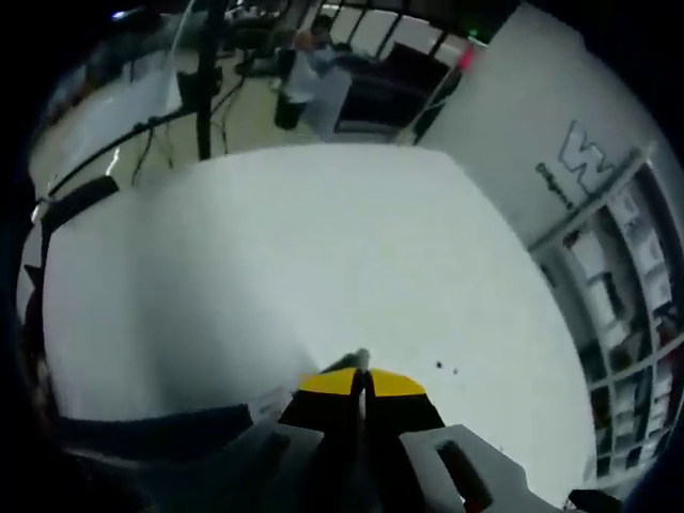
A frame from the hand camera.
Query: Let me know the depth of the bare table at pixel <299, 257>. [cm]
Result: approximately 28.8 centimeters
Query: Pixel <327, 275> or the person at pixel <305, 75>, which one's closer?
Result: pixel <327, 275>
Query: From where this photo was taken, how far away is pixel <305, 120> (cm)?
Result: approximately 185.1 centimeters
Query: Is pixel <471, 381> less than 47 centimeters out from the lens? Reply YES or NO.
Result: YES
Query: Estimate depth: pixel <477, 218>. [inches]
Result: approximately 21.2 inches
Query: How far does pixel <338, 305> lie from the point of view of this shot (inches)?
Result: approximately 10.8 inches
